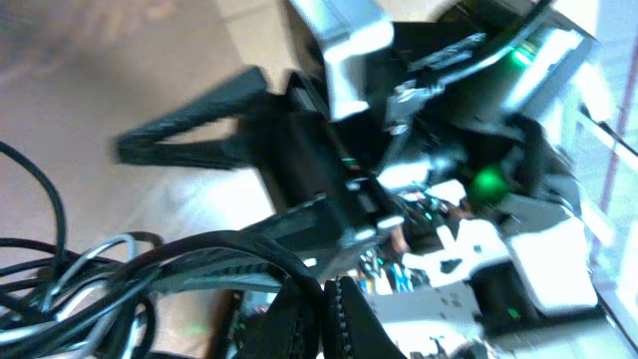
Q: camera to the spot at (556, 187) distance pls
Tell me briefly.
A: About 0.202 metres from the camera.
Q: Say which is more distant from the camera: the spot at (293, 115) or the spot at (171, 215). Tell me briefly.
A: That would be the spot at (171, 215).
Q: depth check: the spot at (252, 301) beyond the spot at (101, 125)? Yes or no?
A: Yes.
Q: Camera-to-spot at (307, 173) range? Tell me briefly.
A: Looks like 0.154 metres.
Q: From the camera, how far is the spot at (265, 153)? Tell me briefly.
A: It's roughly 0.193 metres from the lens.
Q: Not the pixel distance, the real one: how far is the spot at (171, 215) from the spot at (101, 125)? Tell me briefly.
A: roughly 0.144 metres
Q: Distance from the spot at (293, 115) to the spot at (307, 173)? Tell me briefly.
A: They're about 0.031 metres apart.
